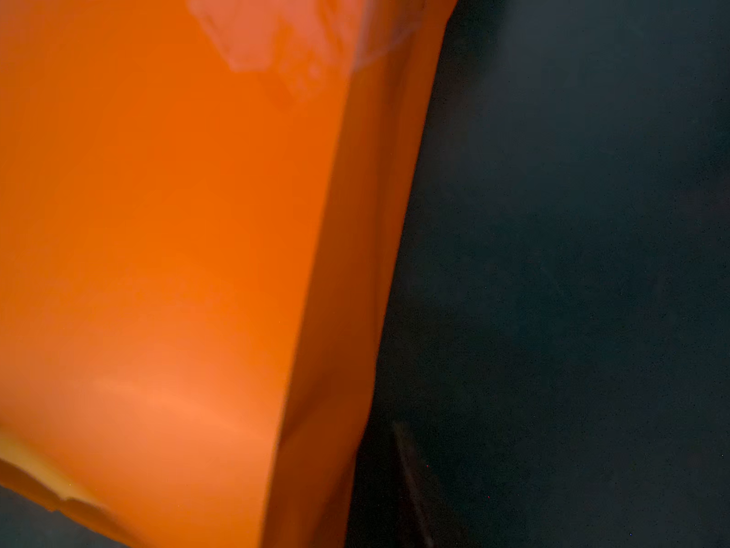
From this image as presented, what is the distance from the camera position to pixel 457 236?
0.108m

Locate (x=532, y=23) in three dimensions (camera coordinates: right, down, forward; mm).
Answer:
(62, -88, 115)

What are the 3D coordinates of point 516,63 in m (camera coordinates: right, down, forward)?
(0.056, -0.073, 0.114)

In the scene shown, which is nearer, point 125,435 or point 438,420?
point 125,435

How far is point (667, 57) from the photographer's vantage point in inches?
4.22

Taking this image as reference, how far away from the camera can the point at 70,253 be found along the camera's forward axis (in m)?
0.058

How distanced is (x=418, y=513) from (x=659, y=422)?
3.14 inches

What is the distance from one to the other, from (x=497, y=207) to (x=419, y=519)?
0.088 metres

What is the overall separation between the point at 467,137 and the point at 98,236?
11.3 cm

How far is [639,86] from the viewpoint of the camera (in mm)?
107

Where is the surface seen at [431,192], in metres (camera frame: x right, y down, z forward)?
(0.024, -0.028, 0.111)

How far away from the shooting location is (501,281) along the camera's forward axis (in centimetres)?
10.5

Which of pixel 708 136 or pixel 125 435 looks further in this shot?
pixel 708 136

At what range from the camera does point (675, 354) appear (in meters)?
0.096

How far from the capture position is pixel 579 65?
111 mm

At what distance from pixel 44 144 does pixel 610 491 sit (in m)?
0.164

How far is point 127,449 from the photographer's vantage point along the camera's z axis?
0.059 m

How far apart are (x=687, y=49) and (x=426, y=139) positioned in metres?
0.090

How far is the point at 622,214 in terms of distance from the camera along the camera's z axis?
103 mm

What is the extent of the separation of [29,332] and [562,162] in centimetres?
15.0

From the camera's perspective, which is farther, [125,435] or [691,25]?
[691,25]
